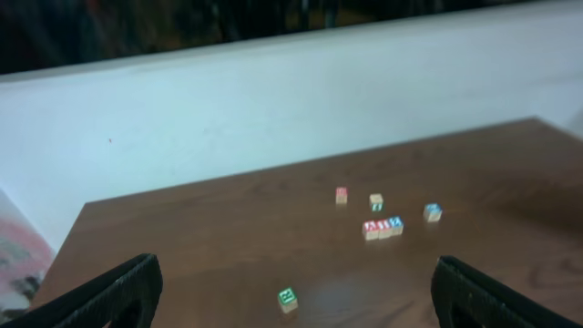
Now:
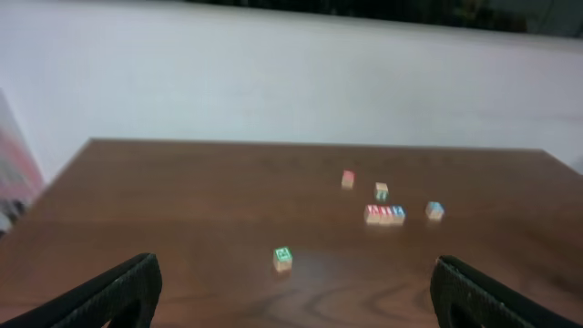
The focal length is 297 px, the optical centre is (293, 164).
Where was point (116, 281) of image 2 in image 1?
on the gripper
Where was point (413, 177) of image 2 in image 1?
[406, 177]
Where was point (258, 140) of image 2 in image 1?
[248, 169]
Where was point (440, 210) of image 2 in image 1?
[438, 212]
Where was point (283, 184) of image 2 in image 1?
[279, 214]
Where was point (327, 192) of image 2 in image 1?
[323, 214]
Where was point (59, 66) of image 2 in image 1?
[39, 144]
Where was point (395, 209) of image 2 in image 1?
[393, 221]
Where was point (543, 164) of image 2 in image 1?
[536, 133]
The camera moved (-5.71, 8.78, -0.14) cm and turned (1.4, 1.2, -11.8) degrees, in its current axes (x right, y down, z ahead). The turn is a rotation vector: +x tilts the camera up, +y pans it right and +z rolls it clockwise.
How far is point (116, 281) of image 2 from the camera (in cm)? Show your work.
Match in image 1: it moves with the camera, so can't triangulate
Depth ≈ 7.3 cm
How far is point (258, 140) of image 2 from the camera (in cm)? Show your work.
Match in image 1: (248, 169)
Lens distortion: small
Without the rotation = (248, 169) rotated by (-1.4, -1.2, 11.8) degrees = (241, 166)
Disparity in y = 166 − 140 = 26 px
Pixels from centre = 166 − 164 = 2 px
Depth = (focal length × move down − pixels from centre × move ahead) / disparity = (297 × 8.78 − 2 × (-0.14)) / 26 = (2607.66 − (-0.28)) / 26 = 2607.94 / 26 = 100.3 cm
